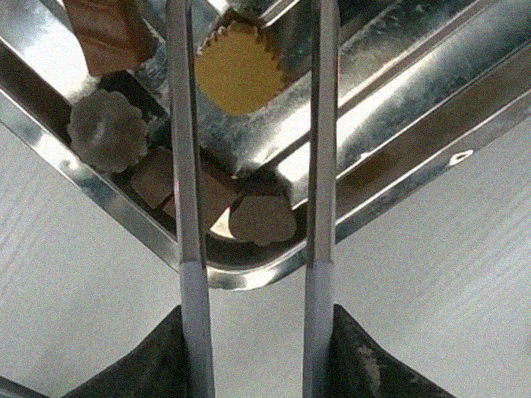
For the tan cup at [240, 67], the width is 28 millimeters.
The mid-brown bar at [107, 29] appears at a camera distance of 181 millimeters.
